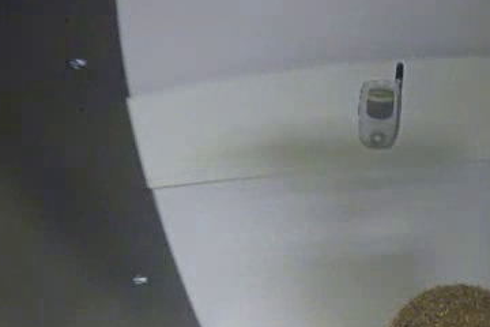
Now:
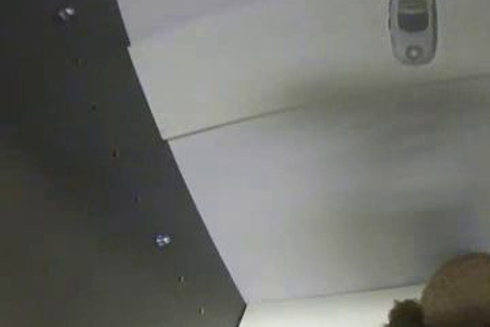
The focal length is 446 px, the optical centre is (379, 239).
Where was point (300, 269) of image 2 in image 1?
[258, 315]
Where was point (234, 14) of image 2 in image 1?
[226, 84]
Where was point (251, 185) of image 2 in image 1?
[223, 238]
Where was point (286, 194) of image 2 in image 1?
[253, 248]
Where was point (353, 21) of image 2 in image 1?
[329, 102]
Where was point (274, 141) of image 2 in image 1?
[247, 201]
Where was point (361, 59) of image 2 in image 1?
[331, 138]
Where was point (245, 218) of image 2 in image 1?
[214, 266]
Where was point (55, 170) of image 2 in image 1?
[55, 211]
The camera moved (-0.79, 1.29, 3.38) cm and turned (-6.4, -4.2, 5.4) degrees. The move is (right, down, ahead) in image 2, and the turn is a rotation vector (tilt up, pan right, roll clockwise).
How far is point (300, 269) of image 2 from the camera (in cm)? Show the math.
In image 1: (258, 315)
Lens distortion: too large to triangulate
Depth ≈ 29.9 cm
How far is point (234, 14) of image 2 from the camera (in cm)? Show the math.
In image 1: (226, 84)
Lens distortion: too large to triangulate
Depth ≈ 20.0 cm
